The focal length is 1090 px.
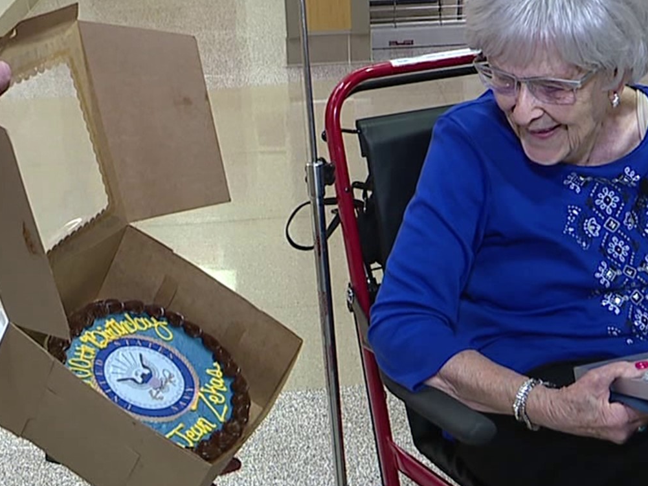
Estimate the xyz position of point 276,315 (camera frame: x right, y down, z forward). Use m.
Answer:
(-0.12, 0.18, 2.77)

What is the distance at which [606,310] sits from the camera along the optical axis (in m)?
1.49

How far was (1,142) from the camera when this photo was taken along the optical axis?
39.9 inches

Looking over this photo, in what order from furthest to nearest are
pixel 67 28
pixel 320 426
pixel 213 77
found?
pixel 213 77
pixel 320 426
pixel 67 28

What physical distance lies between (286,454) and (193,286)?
99cm

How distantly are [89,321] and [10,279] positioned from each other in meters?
0.25

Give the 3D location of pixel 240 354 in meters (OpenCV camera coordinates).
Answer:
(-0.10, 0.14, 1.36)

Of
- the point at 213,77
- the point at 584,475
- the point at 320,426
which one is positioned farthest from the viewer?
the point at 213,77

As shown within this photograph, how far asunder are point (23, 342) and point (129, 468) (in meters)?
0.19

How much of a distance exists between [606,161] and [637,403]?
0.40 m

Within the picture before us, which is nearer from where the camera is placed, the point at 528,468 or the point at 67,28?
the point at 67,28

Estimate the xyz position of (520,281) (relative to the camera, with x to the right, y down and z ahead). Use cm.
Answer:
(27, 5, 149)

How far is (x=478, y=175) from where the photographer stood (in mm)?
1487

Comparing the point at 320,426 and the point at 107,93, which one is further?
the point at 320,426

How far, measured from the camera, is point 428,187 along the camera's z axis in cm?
149

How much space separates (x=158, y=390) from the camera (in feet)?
4.18

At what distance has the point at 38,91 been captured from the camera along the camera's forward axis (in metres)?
4.60

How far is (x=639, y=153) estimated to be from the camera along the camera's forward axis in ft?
4.93

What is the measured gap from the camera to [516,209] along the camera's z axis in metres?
1.48

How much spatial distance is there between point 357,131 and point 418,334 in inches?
14.7

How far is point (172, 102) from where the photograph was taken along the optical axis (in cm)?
123

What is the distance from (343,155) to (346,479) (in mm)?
621
